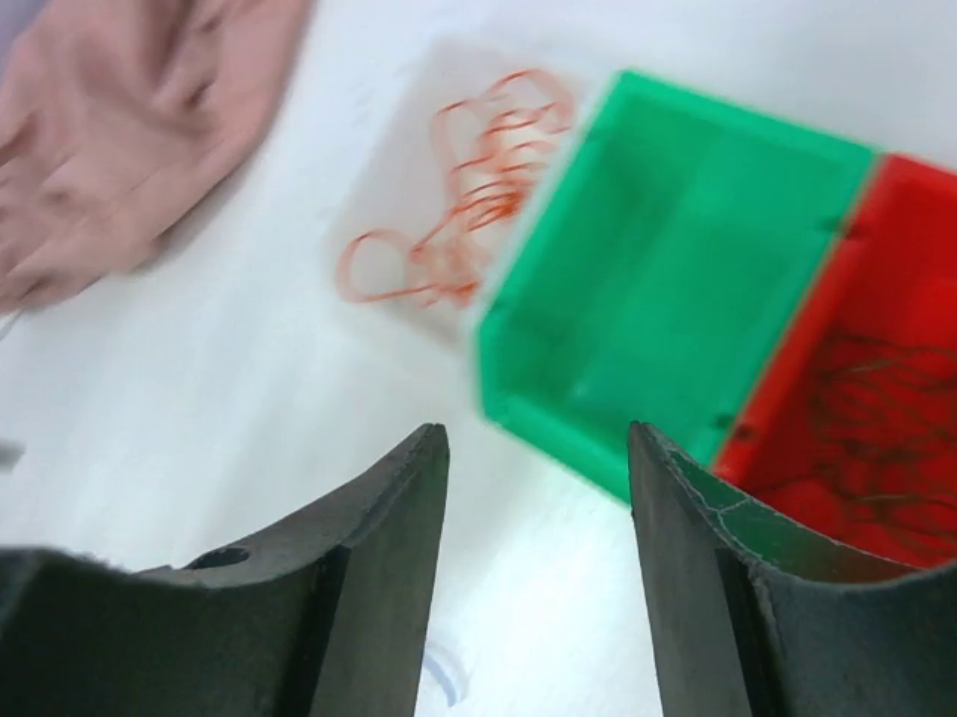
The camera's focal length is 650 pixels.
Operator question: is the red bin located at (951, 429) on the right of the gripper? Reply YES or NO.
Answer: YES
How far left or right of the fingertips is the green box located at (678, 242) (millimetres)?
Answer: right by 76 mm
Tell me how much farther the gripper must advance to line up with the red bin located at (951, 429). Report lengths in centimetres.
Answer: ~7.5 cm
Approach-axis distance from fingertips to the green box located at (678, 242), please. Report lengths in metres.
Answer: ~0.189 m
